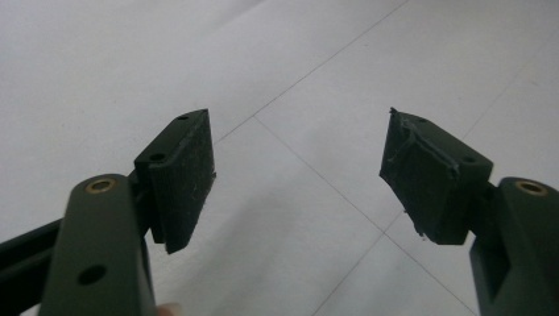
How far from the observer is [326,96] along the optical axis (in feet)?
0.56

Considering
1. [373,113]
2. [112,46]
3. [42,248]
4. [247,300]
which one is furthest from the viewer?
[112,46]

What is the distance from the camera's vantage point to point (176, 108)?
16.6cm

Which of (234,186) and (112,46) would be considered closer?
(234,186)

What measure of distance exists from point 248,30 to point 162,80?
0.224 ft

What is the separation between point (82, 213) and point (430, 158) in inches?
3.55

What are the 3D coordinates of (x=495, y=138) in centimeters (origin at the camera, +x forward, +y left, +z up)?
(15.9, -12.0, 1.1)

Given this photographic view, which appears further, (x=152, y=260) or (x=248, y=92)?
(x=248, y=92)

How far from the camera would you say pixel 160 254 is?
0.422 ft

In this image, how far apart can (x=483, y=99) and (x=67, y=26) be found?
0.911ft

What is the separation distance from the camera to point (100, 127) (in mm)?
160

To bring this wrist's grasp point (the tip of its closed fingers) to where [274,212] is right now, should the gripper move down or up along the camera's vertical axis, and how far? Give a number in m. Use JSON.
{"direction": "down", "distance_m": 0.031}

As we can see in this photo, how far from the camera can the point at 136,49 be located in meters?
0.19

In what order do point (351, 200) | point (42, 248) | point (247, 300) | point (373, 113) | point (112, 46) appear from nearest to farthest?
point (42, 248)
point (247, 300)
point (351, 200)
point (373, 113)
point (112, 46)

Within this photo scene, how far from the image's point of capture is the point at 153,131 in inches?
6.26

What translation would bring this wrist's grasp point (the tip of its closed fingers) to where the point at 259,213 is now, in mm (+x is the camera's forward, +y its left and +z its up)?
(30, 15, -31)

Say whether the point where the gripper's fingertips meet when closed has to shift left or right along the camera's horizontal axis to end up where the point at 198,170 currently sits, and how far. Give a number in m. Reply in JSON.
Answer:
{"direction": "left", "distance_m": 0.031}

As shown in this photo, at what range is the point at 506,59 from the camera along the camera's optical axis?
0.613 ft

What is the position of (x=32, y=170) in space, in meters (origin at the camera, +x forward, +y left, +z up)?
(0.147, 0.128, -0.006)

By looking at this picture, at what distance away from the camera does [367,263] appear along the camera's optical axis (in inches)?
5.03

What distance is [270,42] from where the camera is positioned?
0.19 metres

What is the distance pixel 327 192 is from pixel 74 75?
0.17 metres

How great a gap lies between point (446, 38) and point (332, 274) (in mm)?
176

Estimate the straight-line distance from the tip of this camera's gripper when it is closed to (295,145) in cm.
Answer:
4.8

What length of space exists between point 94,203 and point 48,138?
12.3 centimetres

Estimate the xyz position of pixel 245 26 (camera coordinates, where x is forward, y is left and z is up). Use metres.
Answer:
(0.199, 0.024, 0.092)
